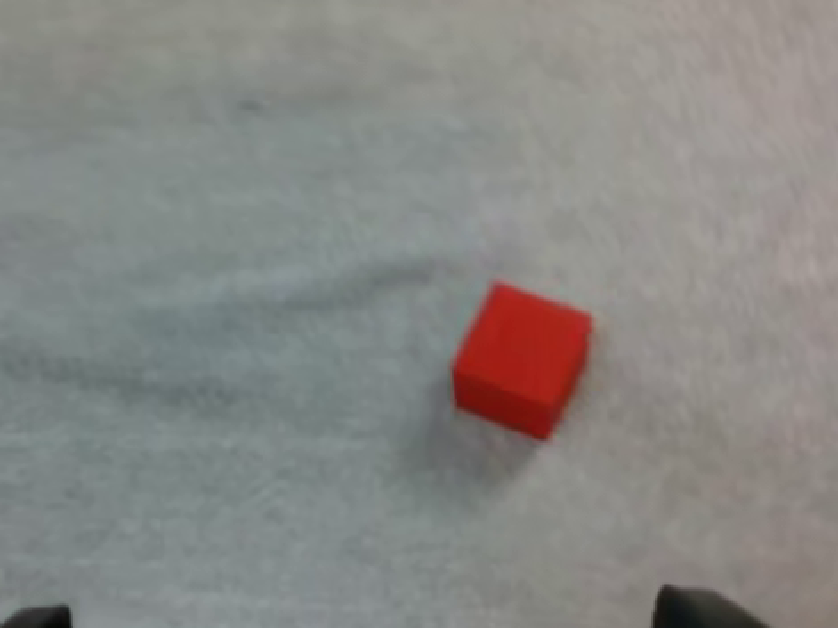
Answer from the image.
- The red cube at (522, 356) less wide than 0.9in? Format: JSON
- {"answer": false}
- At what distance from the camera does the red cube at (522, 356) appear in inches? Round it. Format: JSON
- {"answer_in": 15}
